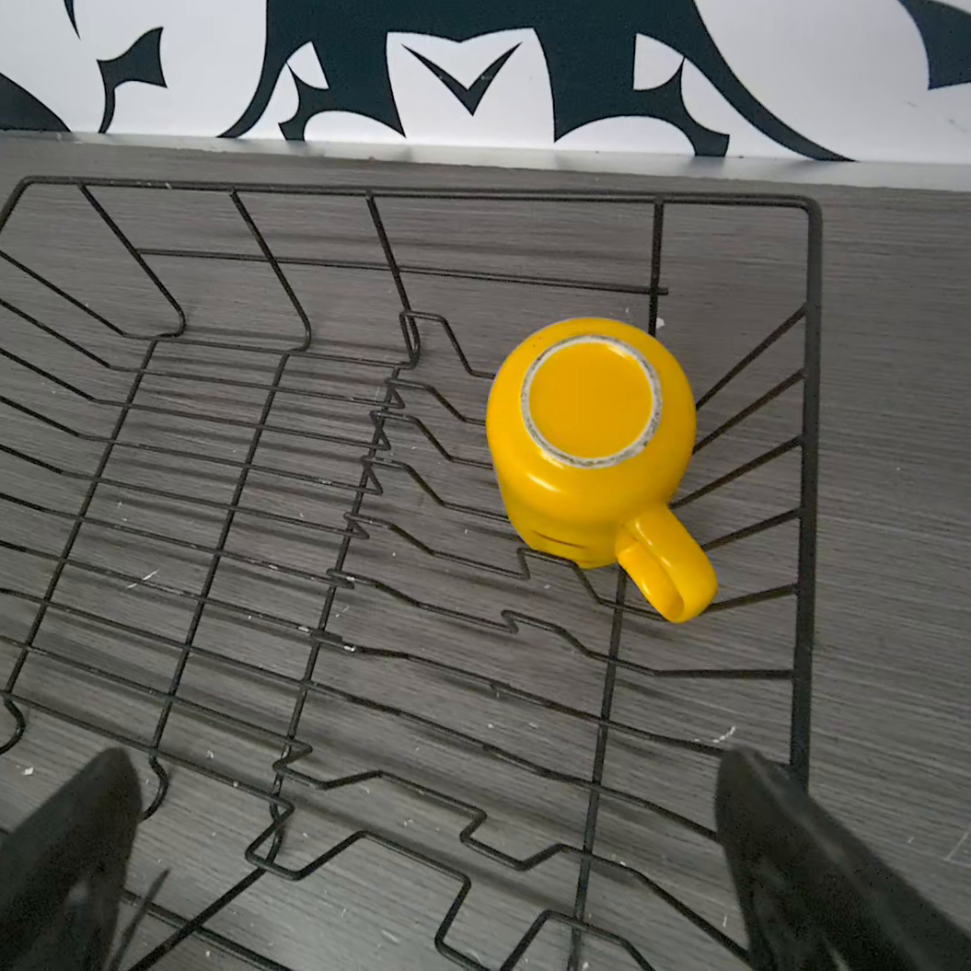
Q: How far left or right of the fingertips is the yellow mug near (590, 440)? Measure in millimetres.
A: Right 61 millimetres.
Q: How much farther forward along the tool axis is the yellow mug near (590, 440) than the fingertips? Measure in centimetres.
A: 13.7 centimetres.
